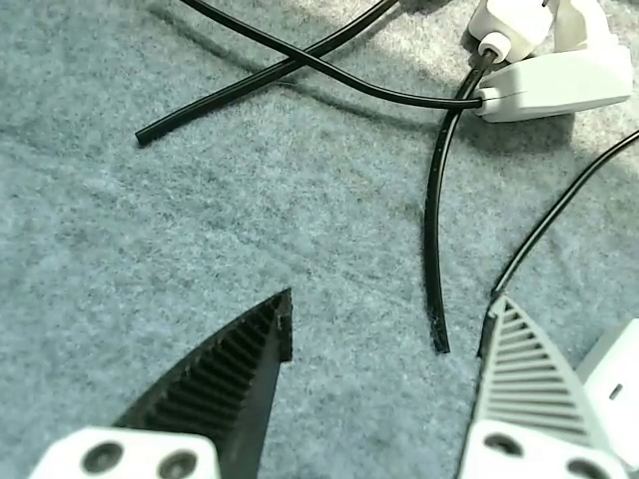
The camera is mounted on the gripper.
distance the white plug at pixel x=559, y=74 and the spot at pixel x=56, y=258 18.7 cm
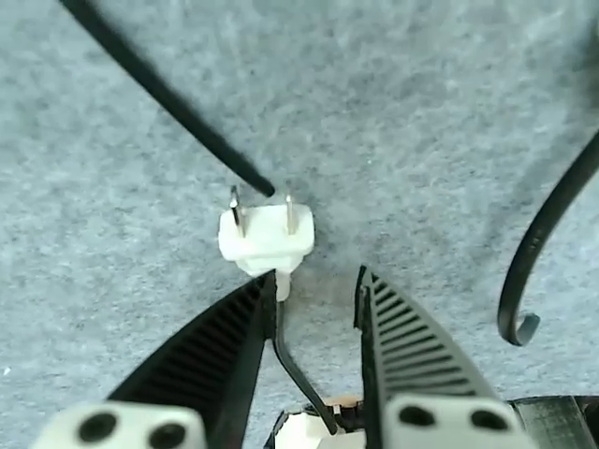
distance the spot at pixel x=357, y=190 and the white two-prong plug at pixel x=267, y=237 2.6 cm
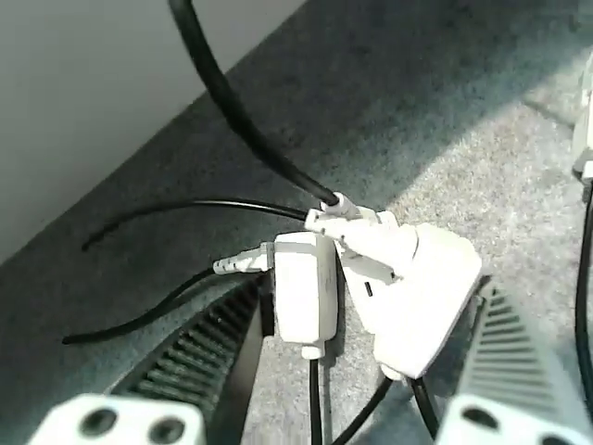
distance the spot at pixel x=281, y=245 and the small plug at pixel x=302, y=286 2.0 cm
